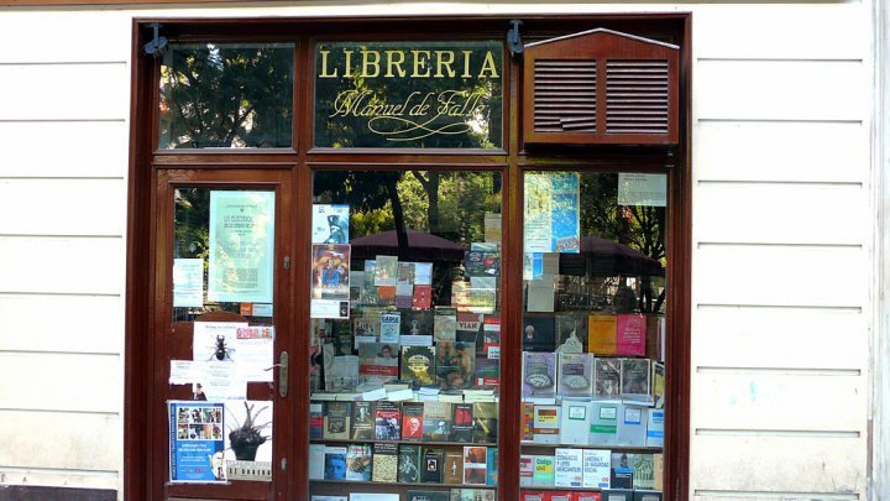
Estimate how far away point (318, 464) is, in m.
4.578
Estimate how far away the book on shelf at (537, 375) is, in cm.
453.5
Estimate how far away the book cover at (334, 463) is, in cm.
461.3
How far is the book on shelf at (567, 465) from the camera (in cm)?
451.2
